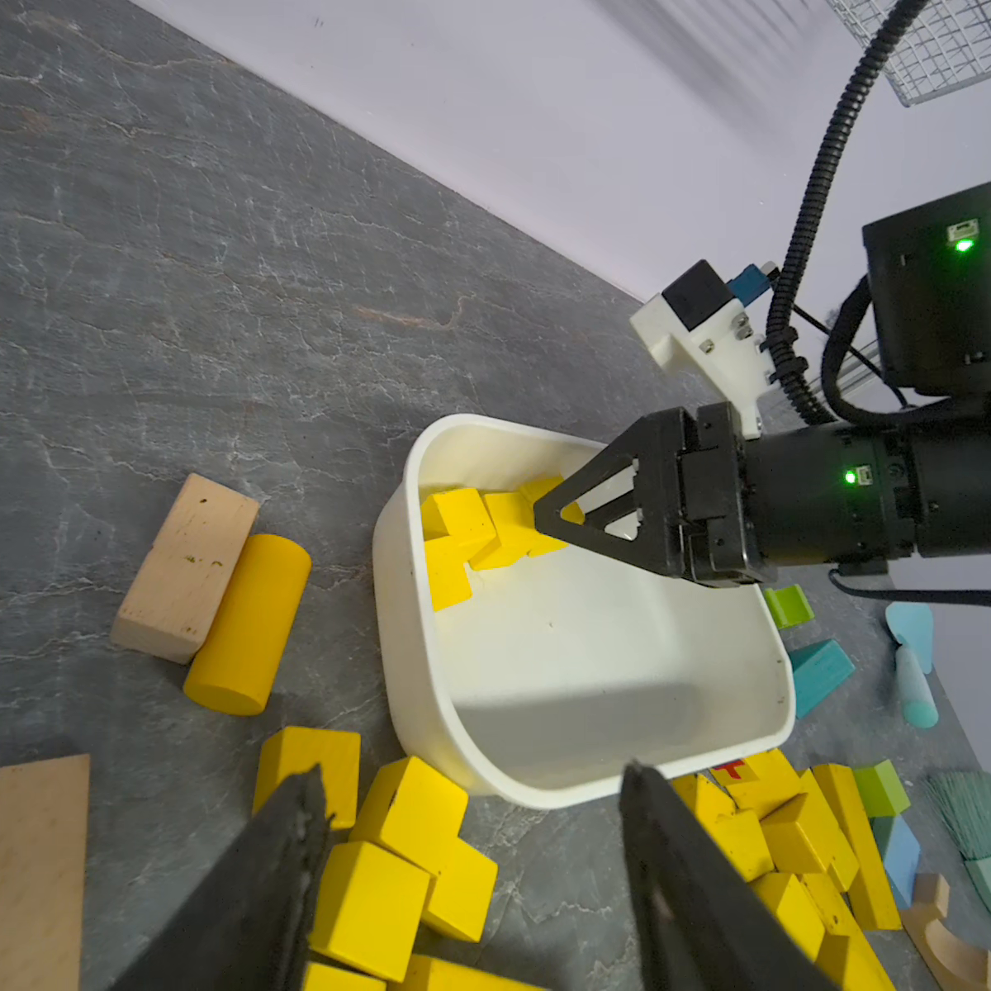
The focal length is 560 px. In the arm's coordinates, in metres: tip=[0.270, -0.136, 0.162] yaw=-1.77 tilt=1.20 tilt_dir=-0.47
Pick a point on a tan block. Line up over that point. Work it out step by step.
Tan block: pixel (183, 571)
Going straight down, the gripper lands at: (223, 870)
Offset right in the image ≈ -0.043 m
Offset up in the image ≈ 0.083 m
Image right, in the arm's axes = (cos(yaw), sin(yaw)) = (cos(-1.77), sin(-1.77)) = (-0.198, -0.980)
Image up, in the arm's axes = (-sin(yaw), cos(yaw)) = (0.980, -0.198)
Move = offset right × image right + offset up × image up = -0.043 × (-0.198, -0.980) + 0.083 × (0.980, -0.198) = (0.090, 0.026) m
Goal = tip + move = (0.270, -0.136) + (0.090, 0.026) = (0.360, -0.110) m
Distance to move = √(0.090² + 0.026²) = 0.094 m
Lined up already (within 0.02 m)? 0.094 ≥ 0.02, so no
